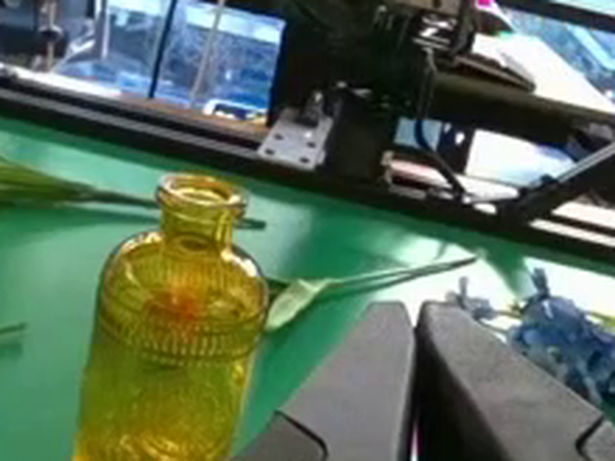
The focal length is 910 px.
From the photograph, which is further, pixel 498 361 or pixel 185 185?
pixel 185 185

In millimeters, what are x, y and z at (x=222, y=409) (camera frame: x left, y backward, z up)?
(33, -355, -69)

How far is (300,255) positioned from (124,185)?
0.156m

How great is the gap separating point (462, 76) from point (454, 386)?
1.070 m

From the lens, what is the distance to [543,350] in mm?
531

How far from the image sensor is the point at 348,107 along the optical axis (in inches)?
29.52

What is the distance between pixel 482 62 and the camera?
1133 mm

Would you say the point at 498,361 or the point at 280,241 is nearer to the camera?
the point at 498,361

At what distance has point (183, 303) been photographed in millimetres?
336

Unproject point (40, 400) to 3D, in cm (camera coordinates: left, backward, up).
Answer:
(12.7, -43.9, -8.1)

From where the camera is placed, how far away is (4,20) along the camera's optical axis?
2087 millimetres

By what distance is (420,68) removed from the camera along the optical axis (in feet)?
2.294

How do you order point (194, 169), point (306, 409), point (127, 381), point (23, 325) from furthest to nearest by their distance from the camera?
point (194, 169), point (23, 325), point (127, 381), point (306, 409)

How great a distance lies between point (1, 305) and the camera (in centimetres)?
51.2

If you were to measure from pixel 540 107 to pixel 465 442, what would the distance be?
1064 millimetres

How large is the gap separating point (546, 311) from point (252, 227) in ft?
0.800

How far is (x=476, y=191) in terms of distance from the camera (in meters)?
0.825
